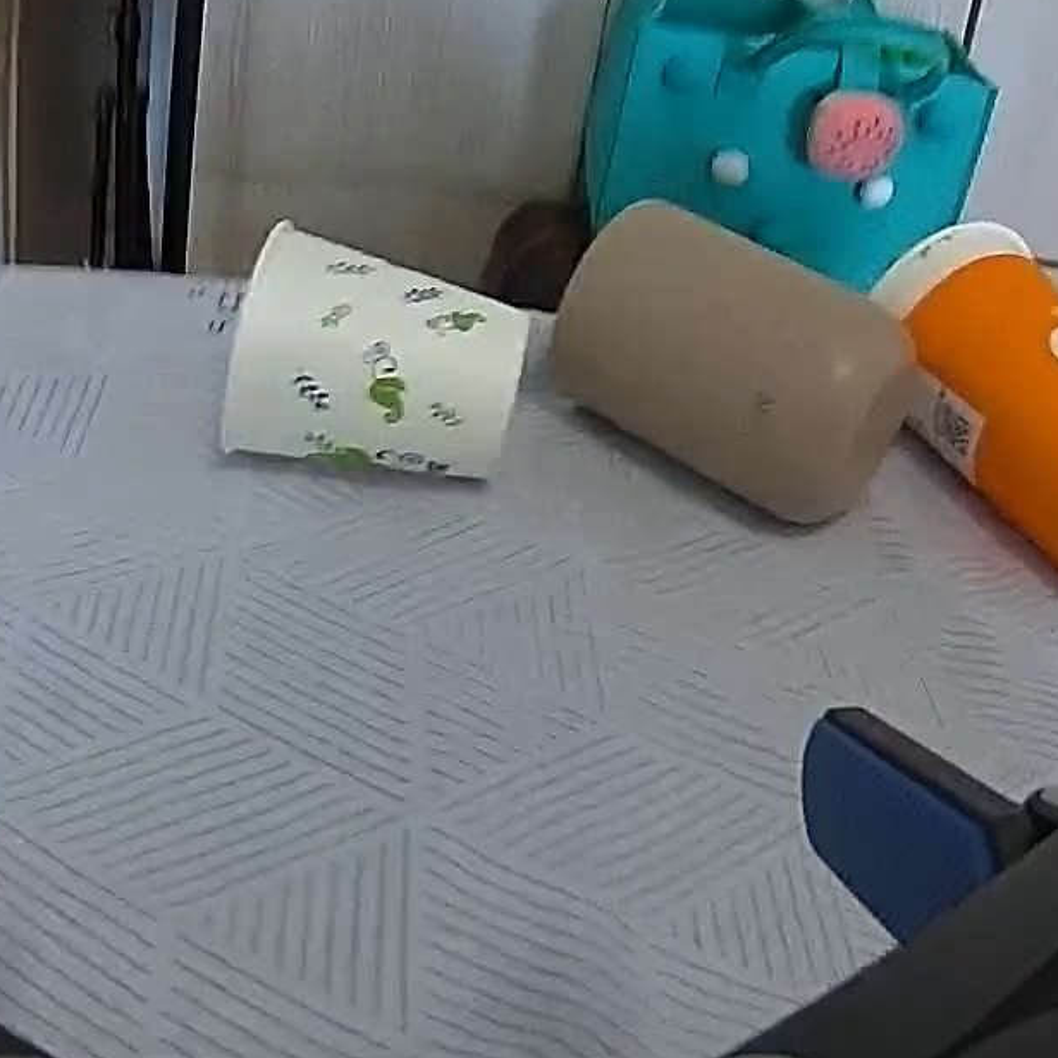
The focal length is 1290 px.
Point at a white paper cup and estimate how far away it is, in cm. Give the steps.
Location: (358, 362)
Edges: (235, 331), (512, 398)
Apparent span = √((512 − 235)² + (398 − 331)²) = 285 px
Physical span ≈ 7.8 cm
Distance = focal length × physical span ÷ apparent span = 1290 × 7.8 ÷ 285 = 35.3 cm
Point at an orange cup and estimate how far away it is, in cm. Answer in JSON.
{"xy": [1027, 401], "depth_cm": 38.3}
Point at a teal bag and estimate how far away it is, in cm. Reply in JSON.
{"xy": [826, 129], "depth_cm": 84.6}
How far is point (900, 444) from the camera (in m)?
0.442
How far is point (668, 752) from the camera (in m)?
0.300
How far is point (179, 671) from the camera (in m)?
0.303
